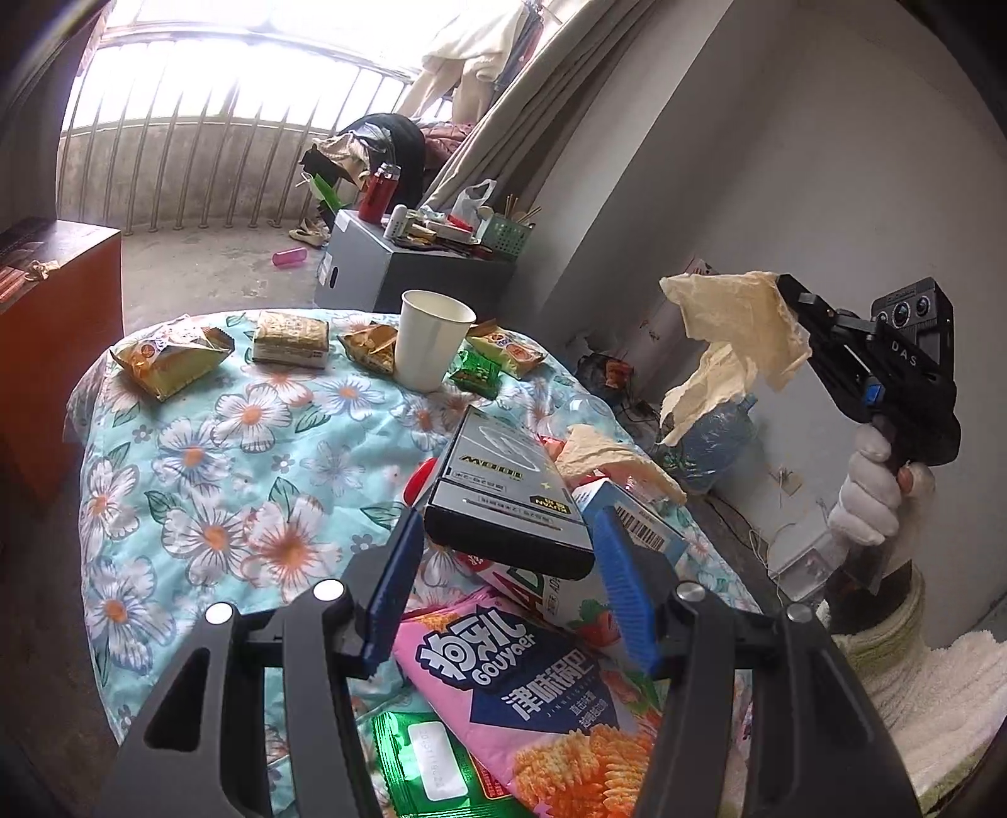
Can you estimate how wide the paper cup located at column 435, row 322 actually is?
about 2.3 inches

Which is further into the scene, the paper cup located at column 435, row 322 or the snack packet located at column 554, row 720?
the paper cup

